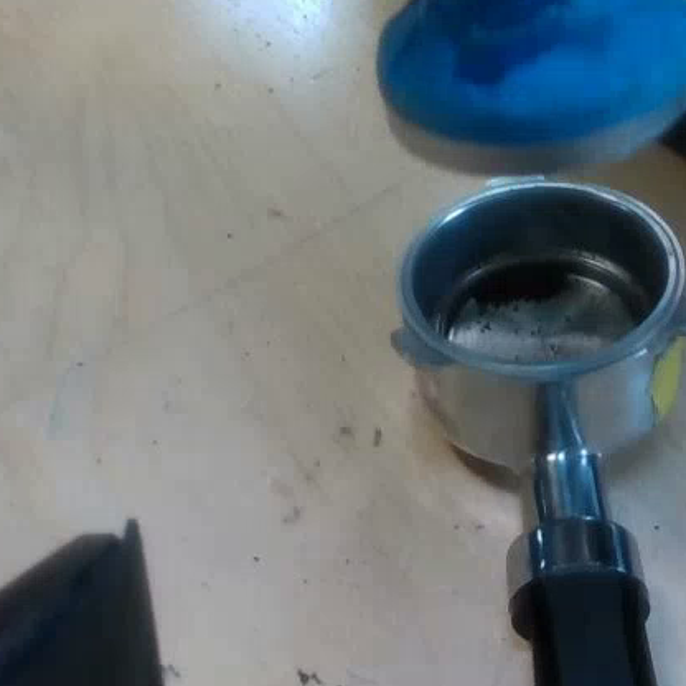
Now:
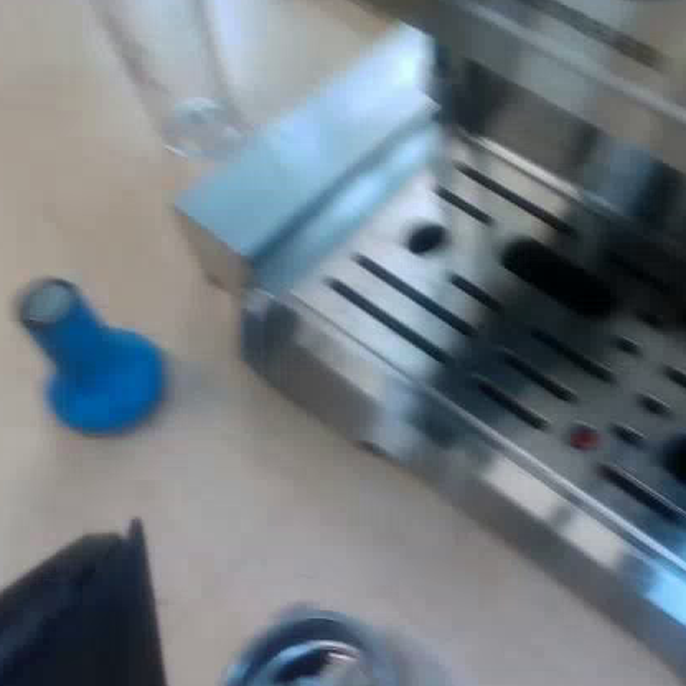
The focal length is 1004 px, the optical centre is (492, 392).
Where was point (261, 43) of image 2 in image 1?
out of view
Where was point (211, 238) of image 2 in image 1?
out of view
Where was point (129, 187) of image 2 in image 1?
out of view
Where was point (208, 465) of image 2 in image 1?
[352, 59]
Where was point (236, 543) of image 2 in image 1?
[383, 143]
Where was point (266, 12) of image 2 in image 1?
out of view
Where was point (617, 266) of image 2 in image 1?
out of view
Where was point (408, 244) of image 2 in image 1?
out of view
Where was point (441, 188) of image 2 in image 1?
out of view
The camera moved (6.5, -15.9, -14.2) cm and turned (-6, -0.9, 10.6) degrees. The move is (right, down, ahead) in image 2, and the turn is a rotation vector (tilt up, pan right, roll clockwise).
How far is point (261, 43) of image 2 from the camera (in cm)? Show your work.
Match in image 1: out of view, so can't triangulate
Estimated depth ≈ 59.5 cm
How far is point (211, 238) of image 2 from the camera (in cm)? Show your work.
Match in image 1: out of view, so can't triangulate
Estimated depth ≈ 44.9 cm
